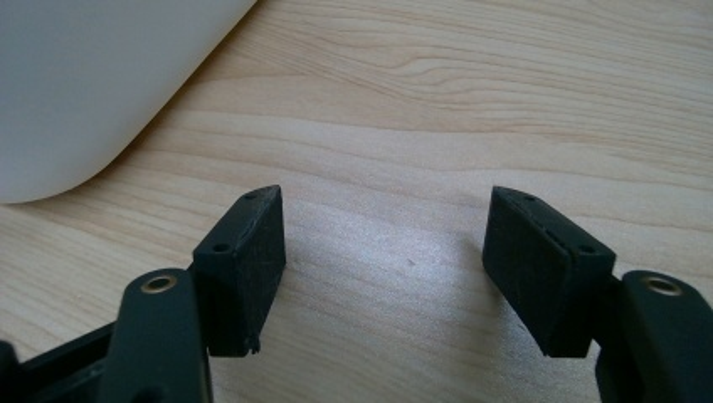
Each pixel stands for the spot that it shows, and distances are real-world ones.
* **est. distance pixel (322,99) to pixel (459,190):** 6 centimetres.
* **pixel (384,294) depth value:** 10 centimetres.
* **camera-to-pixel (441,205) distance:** 12 centimetres.
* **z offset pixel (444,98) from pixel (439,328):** 4 centimetres.
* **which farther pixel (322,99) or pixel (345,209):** Pixel (322,99).
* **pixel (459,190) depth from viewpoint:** 12 centimetres.
